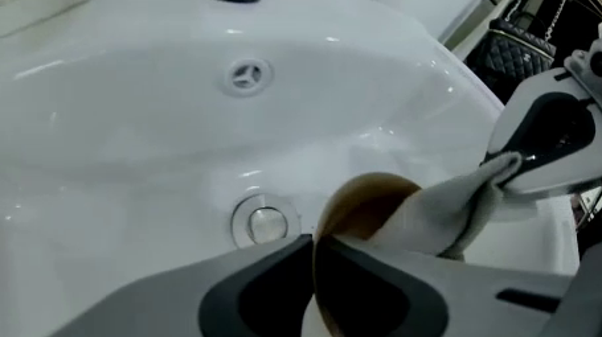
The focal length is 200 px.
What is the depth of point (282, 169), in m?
0.19
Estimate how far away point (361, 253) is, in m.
0.08
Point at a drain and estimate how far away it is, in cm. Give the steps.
Location: (262, 218)
Endpoints: (231, 226), (296, 210)
Span in the image = √((296 − 231)² + (226 − 210)²) = 67 px
True span ≈ 5.8 cm
Distance from the camera = focal length × true span / span in the image = 200 × 5.8 / 67 = 17.3 cm
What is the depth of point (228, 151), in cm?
15.5
